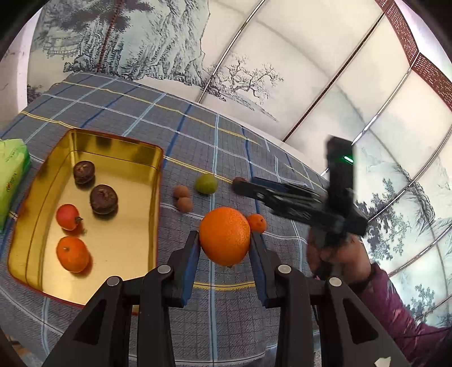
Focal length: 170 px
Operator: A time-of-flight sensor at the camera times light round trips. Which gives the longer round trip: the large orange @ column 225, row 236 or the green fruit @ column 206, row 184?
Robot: The green fruit.
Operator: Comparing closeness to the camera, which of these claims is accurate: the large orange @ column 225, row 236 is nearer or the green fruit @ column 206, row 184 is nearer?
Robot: The large orange is nearer.
